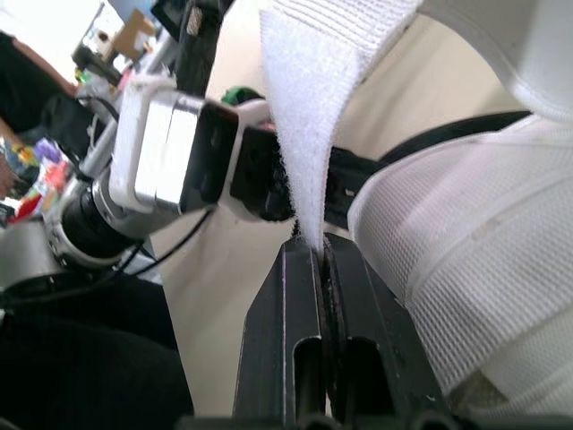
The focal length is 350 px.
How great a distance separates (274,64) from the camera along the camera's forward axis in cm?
7.4

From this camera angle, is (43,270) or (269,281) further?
(43,270)

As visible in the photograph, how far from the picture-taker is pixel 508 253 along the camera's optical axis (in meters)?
0.078

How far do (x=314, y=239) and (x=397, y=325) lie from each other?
0.028 m

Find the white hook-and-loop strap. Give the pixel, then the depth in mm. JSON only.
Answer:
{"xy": [303, 134], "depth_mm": 74}

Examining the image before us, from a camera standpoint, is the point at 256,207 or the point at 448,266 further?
the point at 256,207

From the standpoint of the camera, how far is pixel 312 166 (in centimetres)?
7.5

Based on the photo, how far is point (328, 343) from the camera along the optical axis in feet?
0.205

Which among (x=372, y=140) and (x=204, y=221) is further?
(x=204, y=221)

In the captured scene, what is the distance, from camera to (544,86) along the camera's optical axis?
8.5 centimetres

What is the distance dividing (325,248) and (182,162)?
2.47 inches

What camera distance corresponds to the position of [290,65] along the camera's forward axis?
0.072m

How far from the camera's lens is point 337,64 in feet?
0.220

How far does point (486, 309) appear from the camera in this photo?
0.074 metres

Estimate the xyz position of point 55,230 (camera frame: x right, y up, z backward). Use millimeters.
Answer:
(-179, -9, -265)

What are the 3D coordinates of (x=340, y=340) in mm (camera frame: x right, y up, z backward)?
(9, -21, -61)

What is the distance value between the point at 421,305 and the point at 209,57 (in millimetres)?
117

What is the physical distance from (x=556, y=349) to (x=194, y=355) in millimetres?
228
